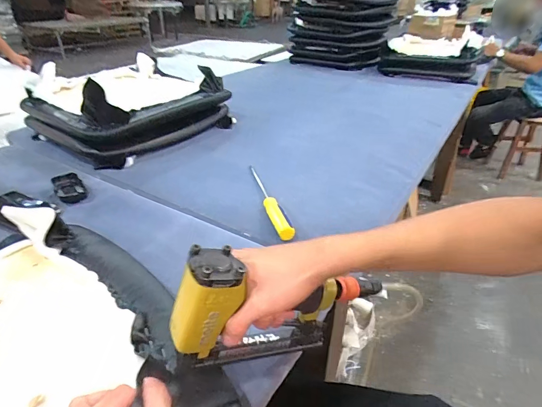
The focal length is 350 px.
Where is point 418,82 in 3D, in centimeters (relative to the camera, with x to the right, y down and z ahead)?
(70.4, -57.6, 168.9)

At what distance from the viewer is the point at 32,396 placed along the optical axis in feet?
1.123

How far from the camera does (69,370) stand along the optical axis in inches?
14.22

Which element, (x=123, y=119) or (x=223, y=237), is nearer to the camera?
(x=223, y=237)

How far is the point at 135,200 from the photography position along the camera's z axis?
0.754 meters

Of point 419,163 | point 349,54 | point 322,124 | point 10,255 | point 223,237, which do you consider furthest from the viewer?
point 349,54

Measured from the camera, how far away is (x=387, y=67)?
1.760m

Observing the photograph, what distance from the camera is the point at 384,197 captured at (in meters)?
0.750

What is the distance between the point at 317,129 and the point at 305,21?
111.0cm

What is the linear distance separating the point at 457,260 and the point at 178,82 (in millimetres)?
1122

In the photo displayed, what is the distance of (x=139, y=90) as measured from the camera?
4.021 feet

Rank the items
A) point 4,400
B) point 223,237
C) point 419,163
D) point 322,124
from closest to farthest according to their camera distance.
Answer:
point 4,400
point 223,237
point 419,163
point 322,124

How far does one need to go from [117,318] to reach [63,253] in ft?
0.580

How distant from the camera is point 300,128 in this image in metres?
1.084

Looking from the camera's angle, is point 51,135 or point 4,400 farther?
point 51,135

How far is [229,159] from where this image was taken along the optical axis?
909 millimetres

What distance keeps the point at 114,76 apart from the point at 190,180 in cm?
61.4

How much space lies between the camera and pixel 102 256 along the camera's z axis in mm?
528

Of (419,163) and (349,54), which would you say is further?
(349,54)

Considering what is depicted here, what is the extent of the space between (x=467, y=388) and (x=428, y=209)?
121.7 centimetres

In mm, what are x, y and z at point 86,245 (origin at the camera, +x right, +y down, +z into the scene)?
(-287, 66, 550)

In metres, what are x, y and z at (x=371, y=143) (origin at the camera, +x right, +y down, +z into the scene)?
(0.285, -0.170, 0.997)

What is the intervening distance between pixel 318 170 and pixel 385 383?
0.897 metres
